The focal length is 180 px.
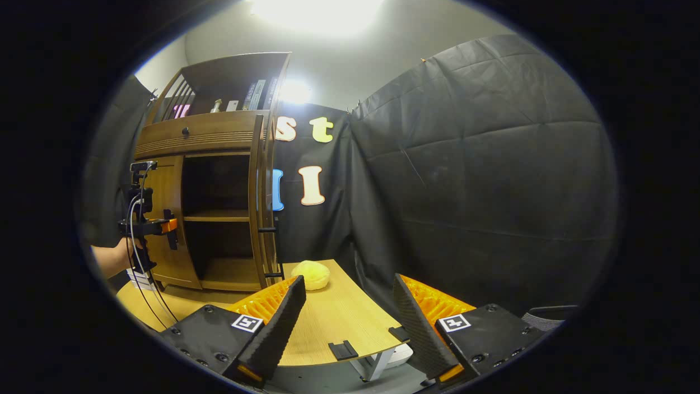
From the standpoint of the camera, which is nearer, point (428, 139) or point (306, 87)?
point (428, 139)

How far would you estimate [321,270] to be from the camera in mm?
688

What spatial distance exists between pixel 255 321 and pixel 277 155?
129.3 centimetres

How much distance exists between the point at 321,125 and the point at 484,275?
5.040ft

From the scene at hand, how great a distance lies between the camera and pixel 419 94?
0.669 metres

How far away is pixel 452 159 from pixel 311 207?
3.405ft

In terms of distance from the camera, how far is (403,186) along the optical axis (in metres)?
0.806

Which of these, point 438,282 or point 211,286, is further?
point 438,282

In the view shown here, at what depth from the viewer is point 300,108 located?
1.291m

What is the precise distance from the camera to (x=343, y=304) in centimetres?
54.6

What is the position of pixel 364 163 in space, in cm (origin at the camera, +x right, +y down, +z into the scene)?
(9.9, -26.0, 122.5)

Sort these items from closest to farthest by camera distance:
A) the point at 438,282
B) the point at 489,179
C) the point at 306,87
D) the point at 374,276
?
the point at 489,179, the point at 438,282, the point at 374,276, the point at 306,87

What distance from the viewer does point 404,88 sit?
76.9cm

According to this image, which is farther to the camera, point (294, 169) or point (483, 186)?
point (294, 169)

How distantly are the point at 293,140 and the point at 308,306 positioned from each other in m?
1.216

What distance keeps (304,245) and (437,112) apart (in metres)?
1.267

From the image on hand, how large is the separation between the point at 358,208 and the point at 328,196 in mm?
300

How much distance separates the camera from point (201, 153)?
15.17 inches

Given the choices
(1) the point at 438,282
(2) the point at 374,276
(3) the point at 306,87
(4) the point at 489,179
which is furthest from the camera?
(3) the point at 306,87

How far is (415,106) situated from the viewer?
2.310ft

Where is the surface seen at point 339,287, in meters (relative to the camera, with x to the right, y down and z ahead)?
(-0.045, 0.444, 0.692)

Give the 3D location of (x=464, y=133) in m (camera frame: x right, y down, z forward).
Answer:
(0.379, -0.244, 0.476)

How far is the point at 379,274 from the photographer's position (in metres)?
1.009
